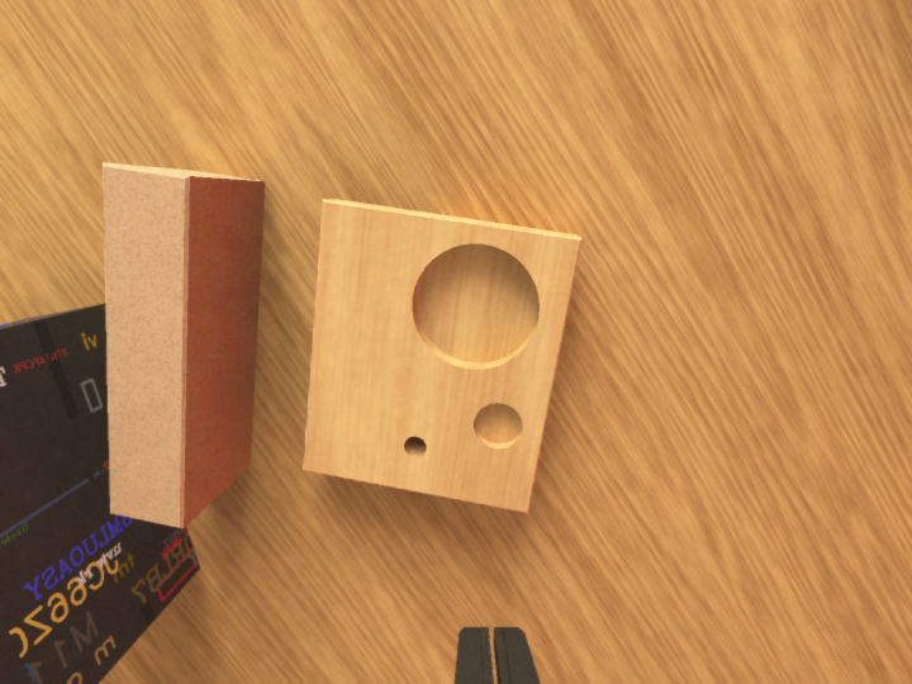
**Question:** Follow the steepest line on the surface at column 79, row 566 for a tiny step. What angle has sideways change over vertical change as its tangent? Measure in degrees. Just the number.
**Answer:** 0

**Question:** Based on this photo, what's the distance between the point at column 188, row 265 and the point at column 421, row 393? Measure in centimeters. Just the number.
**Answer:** 7.2

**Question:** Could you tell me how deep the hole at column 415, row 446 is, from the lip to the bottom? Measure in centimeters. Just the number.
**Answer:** 0.9

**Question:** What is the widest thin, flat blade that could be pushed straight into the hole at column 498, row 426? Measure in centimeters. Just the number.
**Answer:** 1.5

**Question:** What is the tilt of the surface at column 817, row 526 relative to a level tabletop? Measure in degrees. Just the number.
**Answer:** 0

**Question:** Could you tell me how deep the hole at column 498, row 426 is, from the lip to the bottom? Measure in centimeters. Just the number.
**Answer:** 0.4

